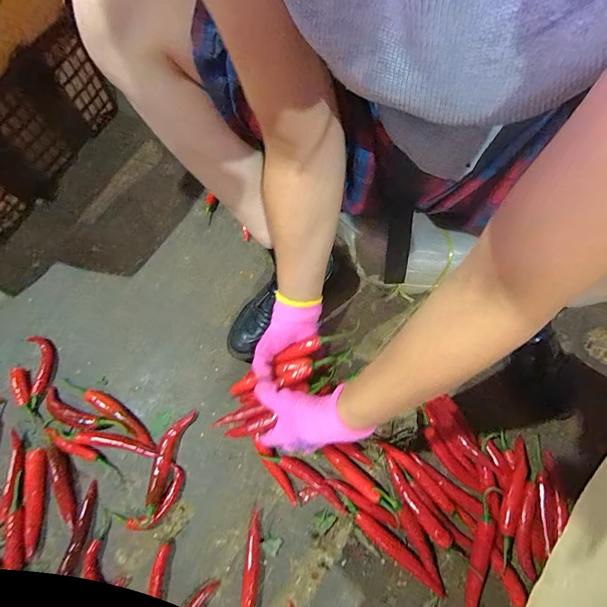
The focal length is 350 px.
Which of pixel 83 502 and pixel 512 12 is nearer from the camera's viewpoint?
pixel 512 12

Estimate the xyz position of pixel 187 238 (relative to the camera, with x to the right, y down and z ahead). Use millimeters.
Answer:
(-230, -129, 686)

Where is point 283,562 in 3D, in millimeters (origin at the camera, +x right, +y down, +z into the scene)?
(-27, 359, 479)

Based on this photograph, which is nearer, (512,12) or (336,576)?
(512,12)

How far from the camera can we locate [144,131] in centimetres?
80.0

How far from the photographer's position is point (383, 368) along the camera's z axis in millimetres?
317

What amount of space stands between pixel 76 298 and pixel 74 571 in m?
0.435

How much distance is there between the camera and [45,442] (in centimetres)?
54.9

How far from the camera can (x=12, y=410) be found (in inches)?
23.17

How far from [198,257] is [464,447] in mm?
554

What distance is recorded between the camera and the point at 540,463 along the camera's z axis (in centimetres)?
49.9

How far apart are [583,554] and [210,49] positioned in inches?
22.41

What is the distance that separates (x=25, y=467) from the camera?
520 mm

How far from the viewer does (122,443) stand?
0.529m

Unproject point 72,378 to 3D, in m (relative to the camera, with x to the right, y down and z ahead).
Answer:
(-0.394, 0.127, 0.590)

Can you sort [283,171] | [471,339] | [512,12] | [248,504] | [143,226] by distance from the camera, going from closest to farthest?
[512,12]
[471,339]
[283,171]
[248,504]
[143,226]

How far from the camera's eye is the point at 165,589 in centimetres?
47.0

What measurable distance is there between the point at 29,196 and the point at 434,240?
0.800m

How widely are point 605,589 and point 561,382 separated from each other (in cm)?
32.0

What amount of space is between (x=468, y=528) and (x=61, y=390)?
2.153 feet

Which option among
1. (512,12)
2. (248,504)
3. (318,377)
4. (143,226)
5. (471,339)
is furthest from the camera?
(143,226)

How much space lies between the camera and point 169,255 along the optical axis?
2.216 ft

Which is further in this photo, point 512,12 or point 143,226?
point 143,226
